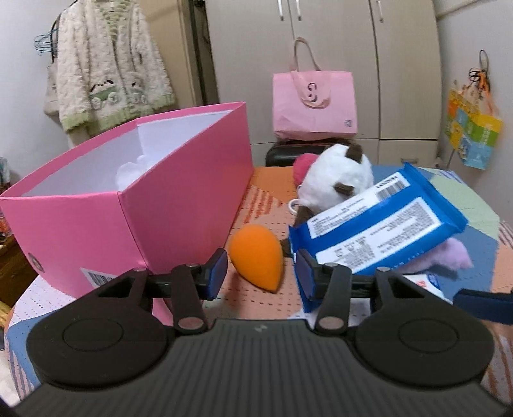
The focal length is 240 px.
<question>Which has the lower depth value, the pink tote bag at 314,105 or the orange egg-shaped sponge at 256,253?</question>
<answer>The orange egg-shaped sponge, it seems.</answer>
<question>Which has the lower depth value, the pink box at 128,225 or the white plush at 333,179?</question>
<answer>The pink box, it seems.</answer>
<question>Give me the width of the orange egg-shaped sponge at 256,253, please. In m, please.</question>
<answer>0.047 metres wide.</answer>
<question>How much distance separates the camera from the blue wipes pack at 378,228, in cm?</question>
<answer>About 15.5 centimetres from the camera.</answer>
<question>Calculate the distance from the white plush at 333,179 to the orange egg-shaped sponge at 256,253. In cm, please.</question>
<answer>Just about 10.1 centimetres.</answer>
